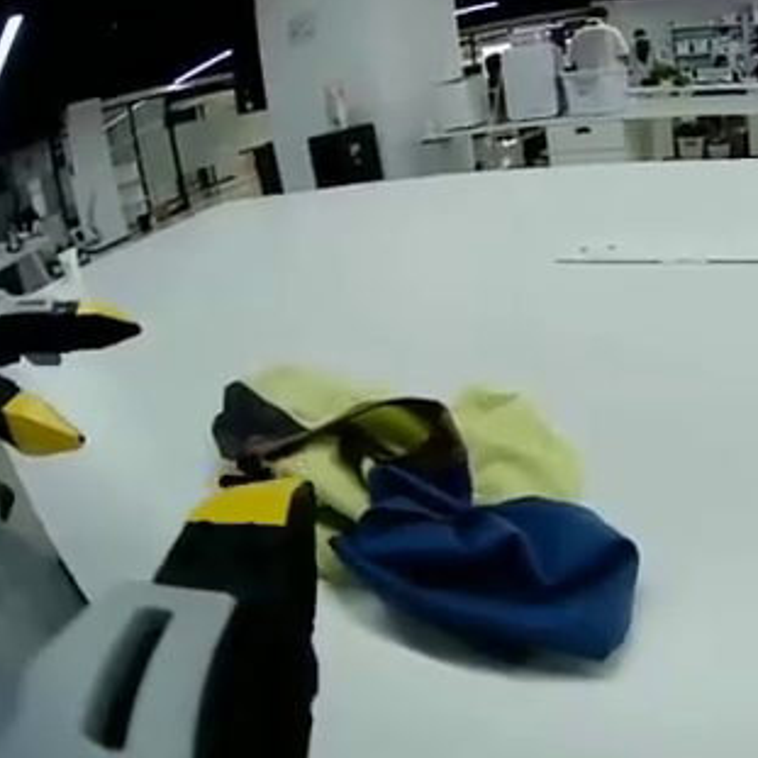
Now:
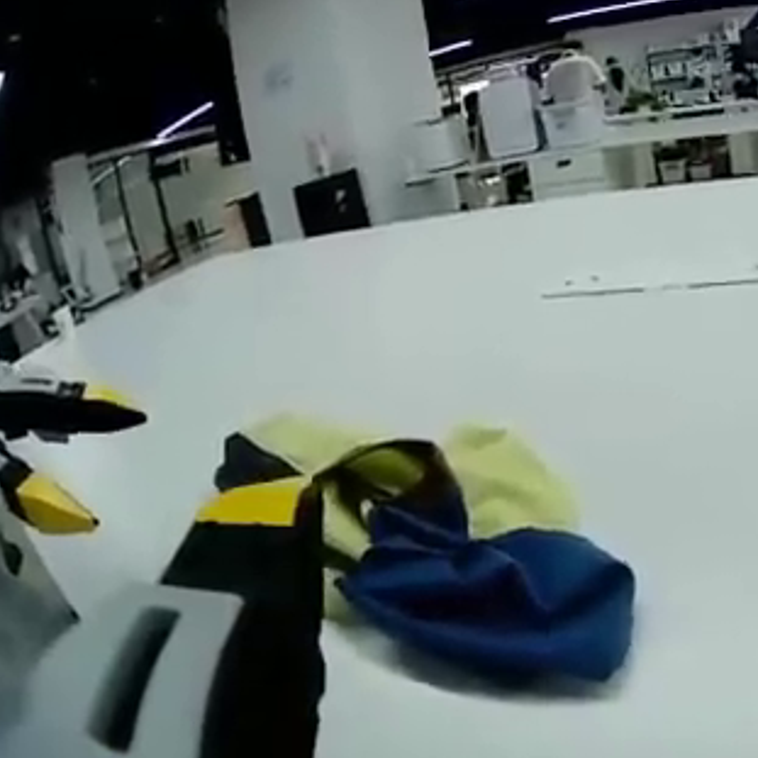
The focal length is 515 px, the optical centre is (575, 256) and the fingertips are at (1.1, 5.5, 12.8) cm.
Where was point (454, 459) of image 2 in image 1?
[461, 421]
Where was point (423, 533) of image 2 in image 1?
[426, 495]
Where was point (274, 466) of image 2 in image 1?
[275, 419]
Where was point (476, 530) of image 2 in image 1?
[480, 496]
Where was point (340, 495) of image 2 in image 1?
[340, 453]
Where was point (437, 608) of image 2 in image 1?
[437, 575]
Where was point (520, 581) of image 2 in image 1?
[523, 552]
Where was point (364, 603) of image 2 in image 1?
[361, 567]
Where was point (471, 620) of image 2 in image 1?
[472, 590]
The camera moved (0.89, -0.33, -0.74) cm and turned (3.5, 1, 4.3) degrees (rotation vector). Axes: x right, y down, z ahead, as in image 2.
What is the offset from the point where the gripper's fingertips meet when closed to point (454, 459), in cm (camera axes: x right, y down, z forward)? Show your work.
Same point in image 1: (461, 421)
Lens distortion: too large to triangulate
Estimated depth ≈ 31.6 cm
Right of the camera ≈ -8.0 cm
Down from the camera ≈ 13.5 cm
From the fingertips = (right, down, depth) - fingertips = (-8.0, 13.5, 31.6) - (1.1, 5.5, 12.8) = (-9.1, 8.0, 18.8) cm
Between the fingers? no
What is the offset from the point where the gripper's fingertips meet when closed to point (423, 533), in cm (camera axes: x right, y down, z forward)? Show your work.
Same point in image 1: (426, 495)
Lens distortion: too large to triangulate
Estimated depth ≈ 21.2 cm
Right of the camera ≈ -7.3 cm
Down from the camera ≈ 13.2 cm
From the fingertips = (right, down, depth) - fingertips = (-7.3, 13.2, 21.2) - (1.1, 5.5, 12.8) = (-8.4, 7.7, 8.4) cm
Between the fingers? no
